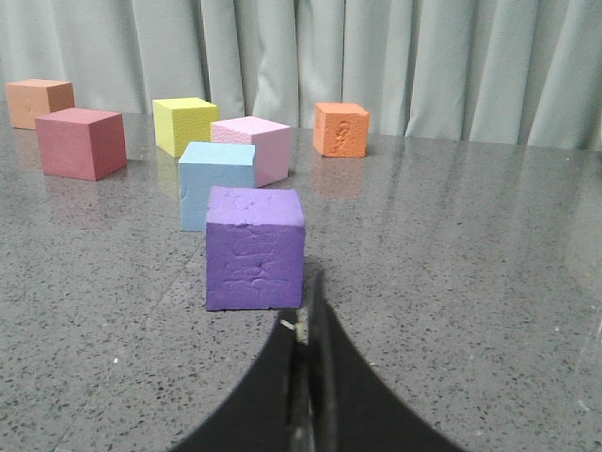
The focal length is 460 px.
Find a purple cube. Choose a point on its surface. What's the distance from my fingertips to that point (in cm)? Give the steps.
Where the fingertips would meet: at (309, 342), depth ≈ 11.7 cm
Purple cube: at (256, 226), depth ≈ 26.5 cm
Ahead = object depth - fingertip depth = 26.5 - 11.7 = 14.8 cm
Right of the fingertips ≈ -2.7 cm
Down from the fingertips ≈ -2.5 cm
Total distance = √(ahead² + right² + down²) = √(14.8² + (-2.7)² + (-2.5)²) = 15.3 cm
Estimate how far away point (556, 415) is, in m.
0.223
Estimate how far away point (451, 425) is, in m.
0.214
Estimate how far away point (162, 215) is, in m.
0.411
